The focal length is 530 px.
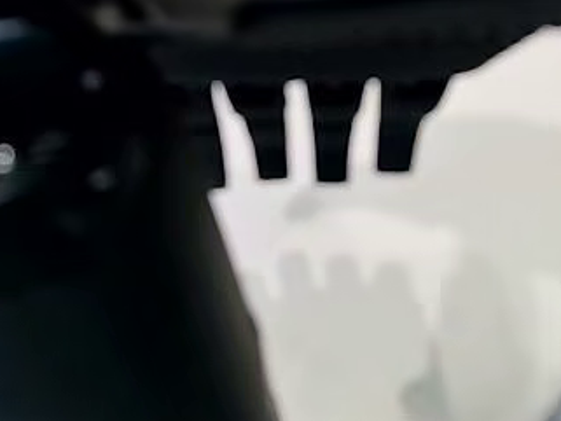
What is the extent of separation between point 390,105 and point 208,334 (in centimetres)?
9.8

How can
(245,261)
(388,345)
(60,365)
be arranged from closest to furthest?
1. (60,365)
2. (388,345)
3. (245,261)

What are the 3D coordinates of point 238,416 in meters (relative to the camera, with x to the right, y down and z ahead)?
(-0.007, 0.036, 0.095)

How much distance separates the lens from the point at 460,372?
244 mm

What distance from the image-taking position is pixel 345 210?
284 millimetres

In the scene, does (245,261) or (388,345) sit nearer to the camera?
(388,345)

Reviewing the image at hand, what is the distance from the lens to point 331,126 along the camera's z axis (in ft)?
0.484

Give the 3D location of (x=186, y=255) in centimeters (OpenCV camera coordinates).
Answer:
(-1.3, 0.6, 7.4)

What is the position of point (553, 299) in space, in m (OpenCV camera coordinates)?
(0.131, 0.043, 0.245)

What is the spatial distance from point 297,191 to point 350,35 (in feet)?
0.769

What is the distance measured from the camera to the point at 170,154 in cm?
6.8

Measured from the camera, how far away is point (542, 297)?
245 millimetres

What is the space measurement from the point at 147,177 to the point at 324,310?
0.216 m

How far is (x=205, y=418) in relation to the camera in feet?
0.286

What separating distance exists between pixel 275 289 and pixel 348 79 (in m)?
0.217

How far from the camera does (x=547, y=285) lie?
24.5cm

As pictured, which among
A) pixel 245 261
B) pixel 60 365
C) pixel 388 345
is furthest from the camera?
pixel 245 261

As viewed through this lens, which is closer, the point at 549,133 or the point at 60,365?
the point at 60,365

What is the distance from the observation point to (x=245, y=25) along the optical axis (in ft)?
0.203

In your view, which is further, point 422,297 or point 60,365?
point 422,297

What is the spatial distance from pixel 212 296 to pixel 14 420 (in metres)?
0.029

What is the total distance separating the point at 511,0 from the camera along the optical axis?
6.2cm

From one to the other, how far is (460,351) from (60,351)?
21.6cm
